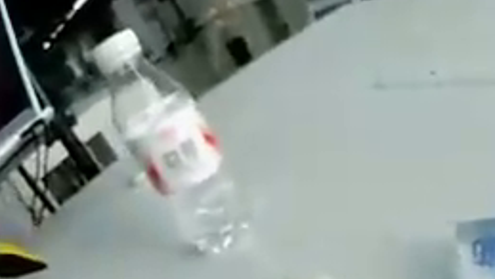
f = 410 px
Width-wise, the bottle located at (169, 136) comes in at 0.052 meters.
From the lens, the white cap located at (121, 48) is about 0.238 meters away.
